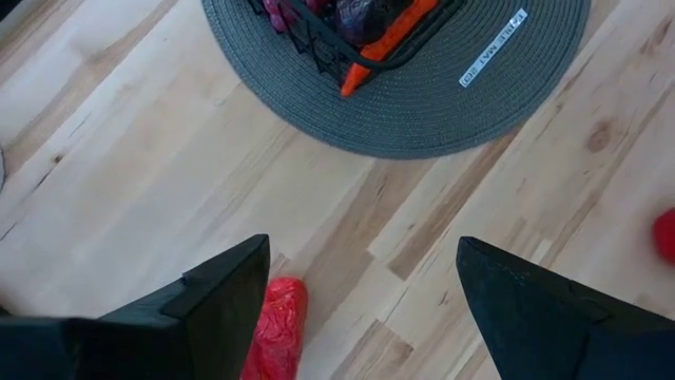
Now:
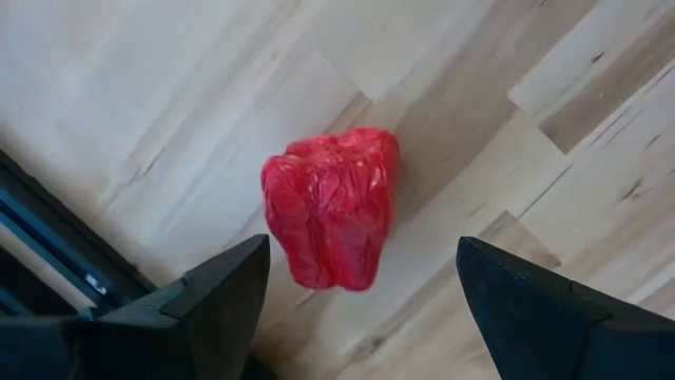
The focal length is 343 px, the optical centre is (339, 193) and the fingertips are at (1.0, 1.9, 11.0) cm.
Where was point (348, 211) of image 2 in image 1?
[275, 337]
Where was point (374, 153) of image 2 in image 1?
[288, 301]
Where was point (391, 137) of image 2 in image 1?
[300, 283]
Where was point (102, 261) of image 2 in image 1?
out of view
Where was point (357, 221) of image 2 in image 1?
[281, 342]
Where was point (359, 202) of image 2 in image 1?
[281, 331]
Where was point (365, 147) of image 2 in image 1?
[284, 293]
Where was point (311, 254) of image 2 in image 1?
[254, 367]
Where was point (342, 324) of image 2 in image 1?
out of view
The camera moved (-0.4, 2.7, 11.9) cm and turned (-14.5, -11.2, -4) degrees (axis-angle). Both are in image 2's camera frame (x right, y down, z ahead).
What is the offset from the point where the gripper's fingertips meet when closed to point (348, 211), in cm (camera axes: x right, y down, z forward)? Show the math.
Same point in image 1: (275, 337)
Lens distortion: small
With the camera's turn undone = (275, 337) rotated by (14.5, 11.2, 4) degrees = (339, 239)
Parallax in y = 239 - 211 = 28 px
Pixels from centre = 239 - 193 = 46 px
Depth = (focal length * move down - pixels from centre * move ahead) / parallax = (343 * 2.7 - 46 * 11.9) / 28 = (926.1 - 547.4) / 28 = 378.7 / 28 = 13.5 cm
Right of the camera = (x - centre x) * depth / focal length = (348 - 339) * 13.5 / 343 = 0.4 cm
Down from the camera = (y - centre y) * depth / focal length = (211 - 193) * 13.5 / 343 = 0.7 cm
Offset = (right, down, depth) - fingertips = (0.4, 0.7, 13.5) - (1.0, 1.9, 11.0) = (-0.6, -1.2, 2.5) cm
Would the fingertips close on that exact spot? no
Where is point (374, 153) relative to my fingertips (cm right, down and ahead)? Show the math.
Same point in image 1: (288, 301)
Lens distortion: small
With the camera's turn undone = (288, 301) rotated by (14.5, 11.2, 4) degrees = (352, 209)
Parallax in y = 209 - 153 = 56 px
Pixels from centre = 209 - 193 = 16 px
Depth = (focal length * move down - pixels from centre * move ahead) / parallax = (343 * 2.7 - 16 * 11.9) / 56 = (926.1 - 190.4) / 56 = 735.7 / 56 = 13.1 cm
Right of the camera = (x - centre x) * depth / focal length = (374 - 339) * 13.1 / 343 = 1.3 cm
Down from the camera = (y - centre y) * depth / focal length = (153 - 193) * 13.1 / 343 = -1.5 cm
Offset = (right, down, depth) - fingertips = (1.3, -1.5, 13.1) - (1.0, 1.9, 11.0) = (0.3, -3.4, 2.1) cm
Would the fingertips close on that exact spot? no
